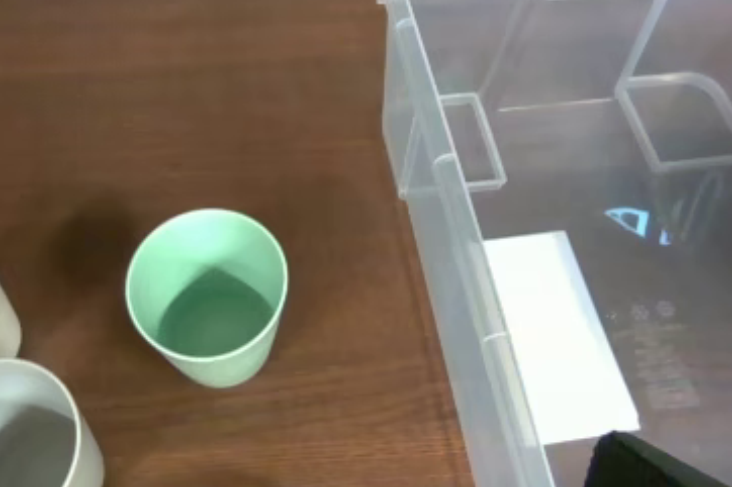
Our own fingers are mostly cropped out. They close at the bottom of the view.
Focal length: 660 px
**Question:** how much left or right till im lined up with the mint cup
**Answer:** Left 1.6 inches

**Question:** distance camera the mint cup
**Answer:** 14.5 inches

